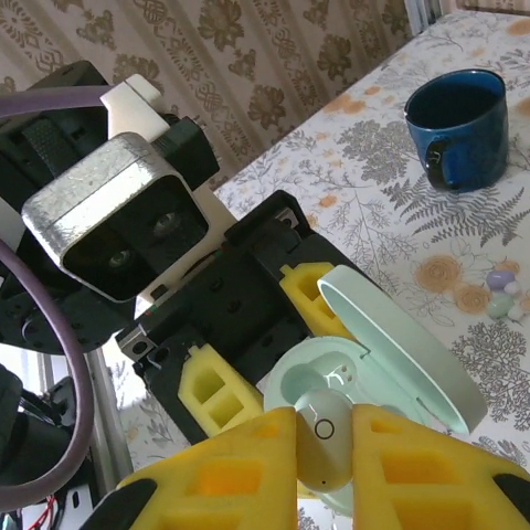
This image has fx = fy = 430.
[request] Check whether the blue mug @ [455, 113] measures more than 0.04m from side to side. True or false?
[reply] true
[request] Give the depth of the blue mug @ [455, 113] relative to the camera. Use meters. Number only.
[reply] 0.431
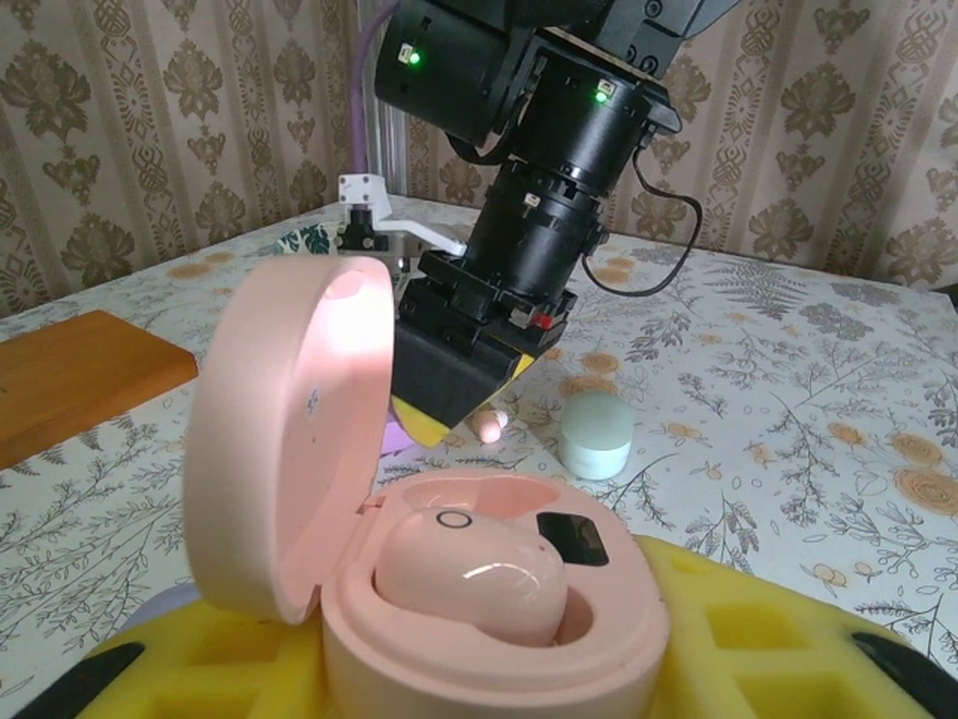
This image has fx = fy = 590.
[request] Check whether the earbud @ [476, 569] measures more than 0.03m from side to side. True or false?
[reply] false
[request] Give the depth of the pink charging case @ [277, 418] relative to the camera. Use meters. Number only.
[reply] 0.048
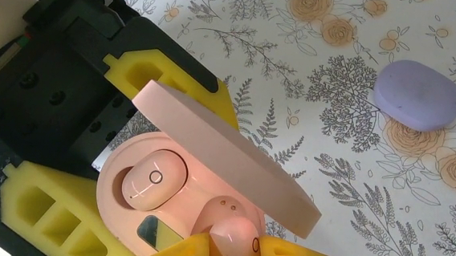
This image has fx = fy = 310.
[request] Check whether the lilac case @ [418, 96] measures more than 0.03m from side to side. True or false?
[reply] true
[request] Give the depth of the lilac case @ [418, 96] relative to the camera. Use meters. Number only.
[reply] 0.220
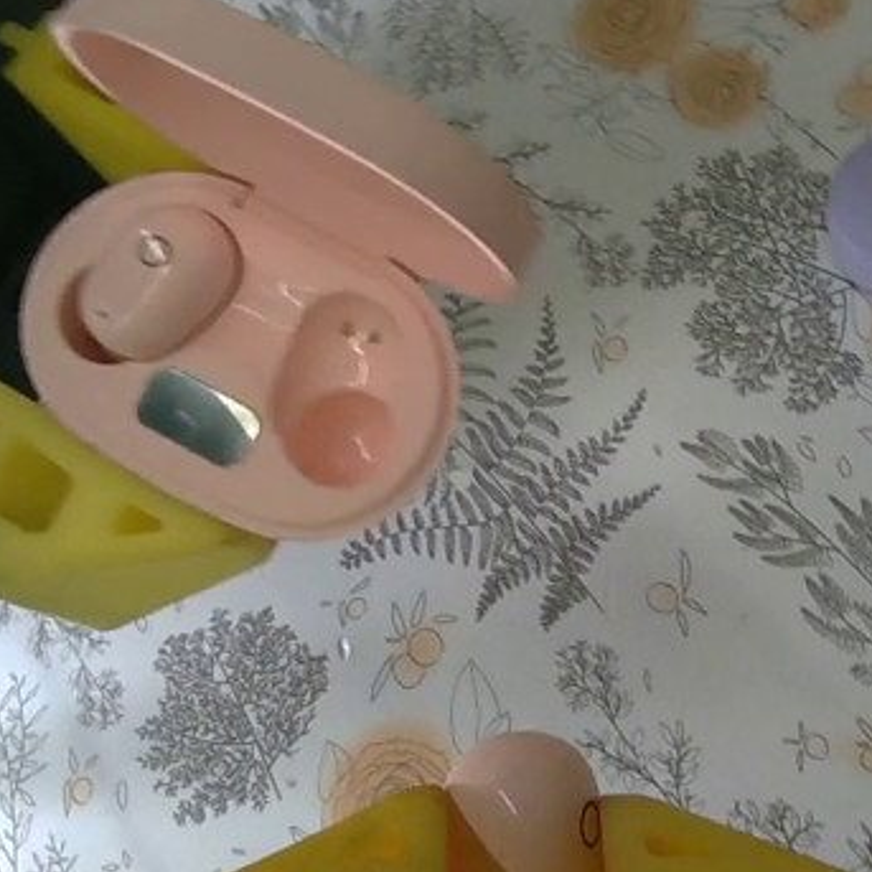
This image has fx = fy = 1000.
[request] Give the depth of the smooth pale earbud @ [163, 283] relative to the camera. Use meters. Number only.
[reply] 0.125
